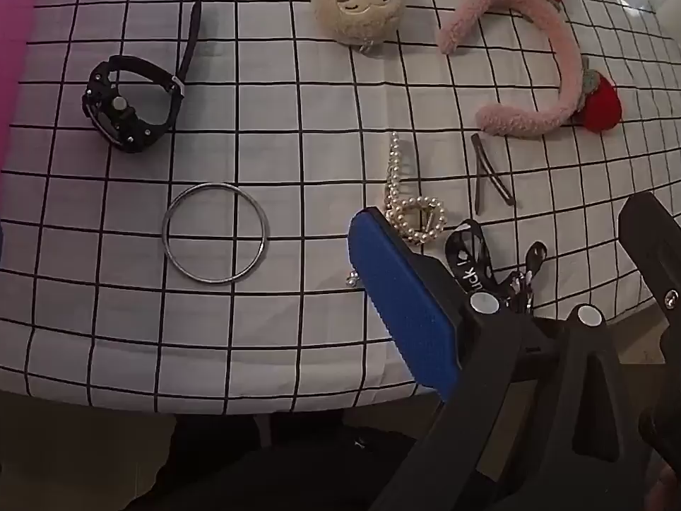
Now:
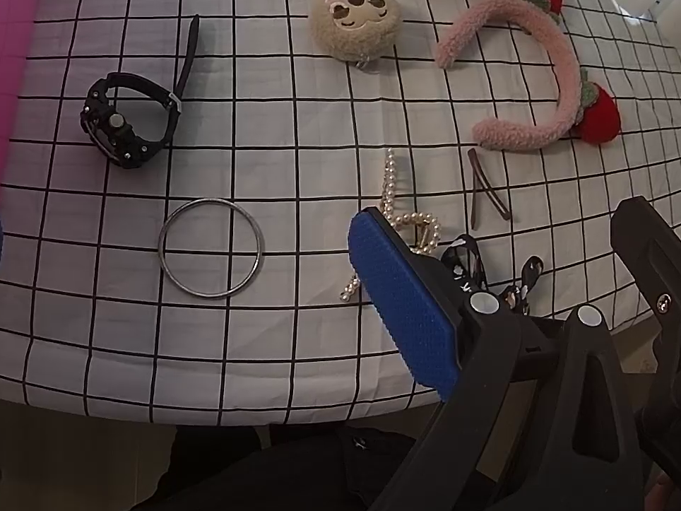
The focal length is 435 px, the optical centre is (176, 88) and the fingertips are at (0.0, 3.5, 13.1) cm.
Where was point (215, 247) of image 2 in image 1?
[219, 232]
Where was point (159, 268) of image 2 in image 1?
[163, 255]
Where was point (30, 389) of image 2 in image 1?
[32, 380]
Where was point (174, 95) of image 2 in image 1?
[177, 78]
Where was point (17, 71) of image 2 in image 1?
[18, 55]
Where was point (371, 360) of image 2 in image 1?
[377, 347]
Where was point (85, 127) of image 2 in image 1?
[87, 111]
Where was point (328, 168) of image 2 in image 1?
[333, 152]
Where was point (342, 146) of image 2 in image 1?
[346, 130]
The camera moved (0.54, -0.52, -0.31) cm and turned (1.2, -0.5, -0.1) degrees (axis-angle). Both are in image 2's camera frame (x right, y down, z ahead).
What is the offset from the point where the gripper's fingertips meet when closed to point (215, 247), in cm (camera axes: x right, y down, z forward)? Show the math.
In image 1: (219, 232)
Lens distortion: small
Corrected for the turn = (219, 232) rotated by (-1.2, 0.5, 0.1) degrees = (223, 242)
Parallax in x = 223 − 215 = 8 px, too small to triangulate
Depth ≈ 29.2 cm
Right of the camera ≈ 2.8 cm
Down from the camera ≈ 11.3 cm
From the fingertips = (right, down, depth) − fingertips = (2.8, 11.3, 29.2) − (0.0, 3.5, 13.1) = (2.8, 7.8, 16.1) cm
Would the fingertips close on that exact spot? no
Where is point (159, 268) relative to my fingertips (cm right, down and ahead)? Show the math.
In image 1: (163, 255)
Lens distortion: small
Corrected for the turn = (163, 255) rotated by (-1.2, 0.5, 0.1) degrees = (166, 265)
Parallax in x = 166 − 159 = 7 px, too small to triangulate
Depth ≈ 28.9 cm
Right of the camera ≈ -1.2 cm
Down from the camera ≈ 12.8 cm
From the fingertips = (right, down, depth) − fingertips = (-1.2, 12.8, 28.9) − (0.0, 3.5, 13.1) = (-1.2, 9.3, 15.8) cm
Would the fingertips close on that exact spot? no
